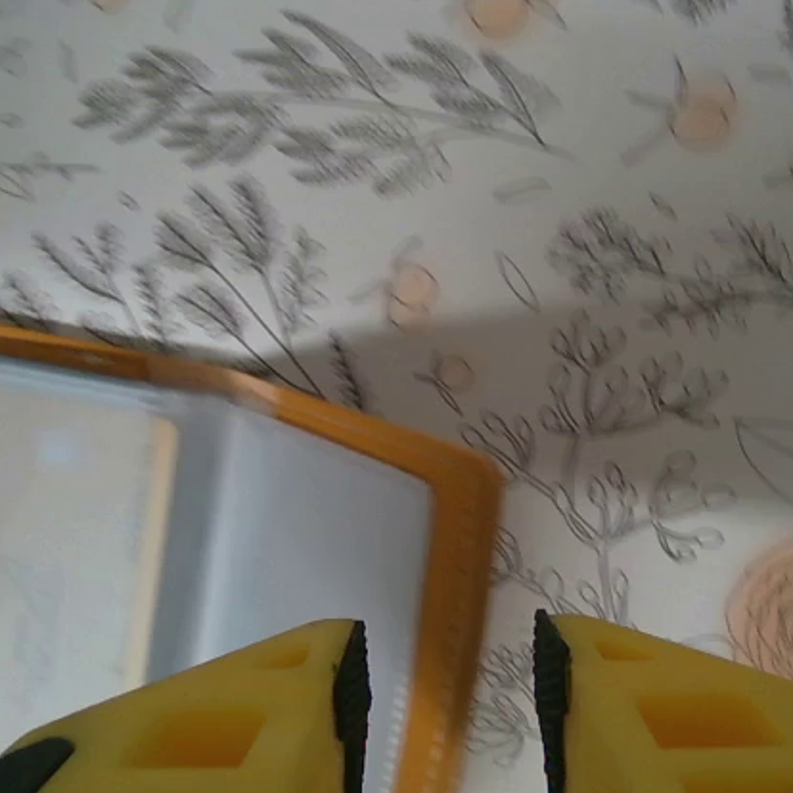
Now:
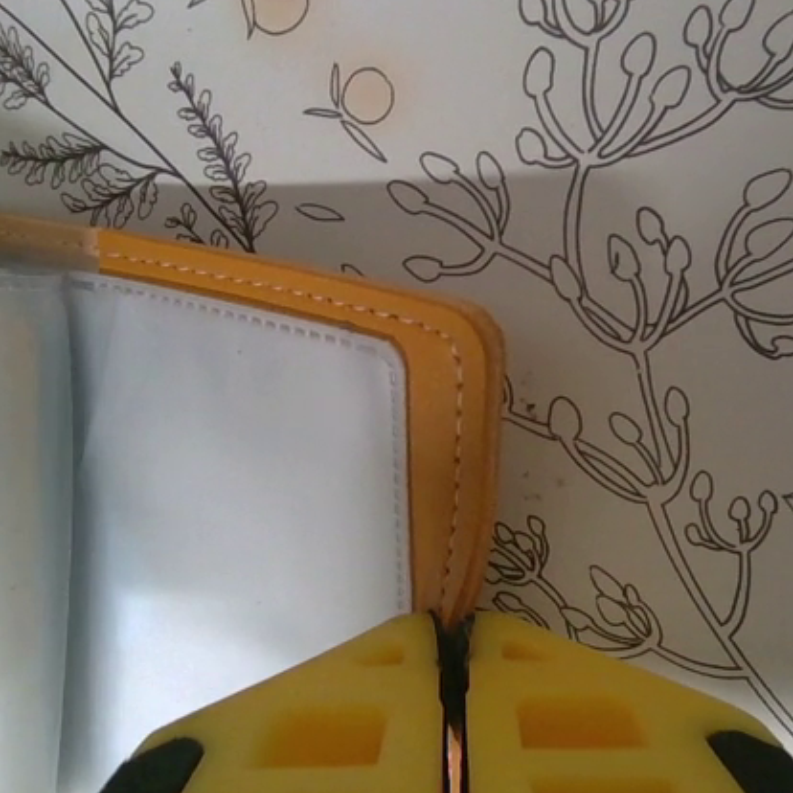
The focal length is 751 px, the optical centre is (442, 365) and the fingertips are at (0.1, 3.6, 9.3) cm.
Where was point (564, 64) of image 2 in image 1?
[574, 377]
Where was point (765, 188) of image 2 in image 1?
[679, 464]
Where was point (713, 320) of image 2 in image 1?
[645, 533]
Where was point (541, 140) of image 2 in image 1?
[556, 417]
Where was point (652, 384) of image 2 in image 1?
[607, 568]
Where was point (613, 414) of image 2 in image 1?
[582, 584]
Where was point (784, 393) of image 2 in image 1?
[682, 582]
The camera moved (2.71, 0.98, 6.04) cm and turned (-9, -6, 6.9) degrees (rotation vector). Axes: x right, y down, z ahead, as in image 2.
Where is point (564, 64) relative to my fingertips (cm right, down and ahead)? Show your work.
Same point in image 1: (574, 377)
Lens distortion: small
Corrected for the turn = (574, 377) rotated by (9, 6, -6.9) degrees = (652, 236)
Parallax in y = 236 − 64 = 172 px
Pixels from centre = 236 − 365 = -129 px
Depth = (focal length × move down − pixels from centre × move ahead) ÷ parallax = (751 × 0.98 − (-129) × 6.04) ÷ 172 = (735.98 − (-779.16)) ÷ 172 = 1515.14 ÷ 172 = 8.8 cm
Right of the camera = (x − centre x) × depth ÷ focal length = (564 − 442) × 8.8 ÷ 751 = 1.4 cm
Down from the camera = (y − centre y) × depth ÷ focal length = (64 − 365) × 8.8 ÷ 751 = -3.5 cm
Offset = (right, down, depth) − fingertips = (1.4, -3.5, 8.8) − (0.1, 3.6, 9.3) = (1.3, -7.1, -0.5) cm
Between the fingers? no
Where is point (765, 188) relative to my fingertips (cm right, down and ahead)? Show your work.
Same point in image 1: (679, 464)
Lens distortion: small
Corrected for the turn = (679, 464) rotated by (9, 6, -6.9) degrees = (771, 312)
Parallax in y = 312 − 188 = 124 px
Pixels from centre = 312 − 365 = -53 px
Depth = (focal length × move down − pixels from centre × move ahead) ÷ parallax = (751 × 0.98 − (-53) × 6.04) ÷ 124 = (735.98 − (-320.12)) ÷ 124 = 1056.1 ÷ 124 = 8.5 cm
Right of the camera = (x − centre x) × depth ÷ focal length = (765 − 442) × 8.5 ÷ 751 = 3.7 cm
Down from the camera = (y − centre y) × depth ÷ focal length = (188 − 365) × 8.5 ÷ 751 = -2.0 cm
Offset = (right, down, depth) − fingertips = (3.7, -2.0, 8.5) − (0.1, 3.6, 9.3) = (3.6, -5.6, -0.8) cm
Between the fingers? no
